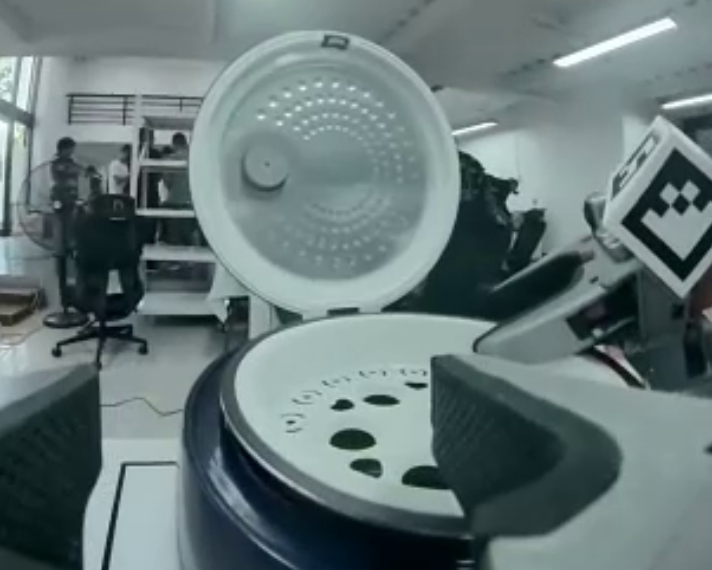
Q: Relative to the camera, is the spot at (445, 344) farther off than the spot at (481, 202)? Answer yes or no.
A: No.
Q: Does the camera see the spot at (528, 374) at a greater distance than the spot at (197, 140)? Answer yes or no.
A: No.
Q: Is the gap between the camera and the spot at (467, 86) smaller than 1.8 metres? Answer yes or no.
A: No.
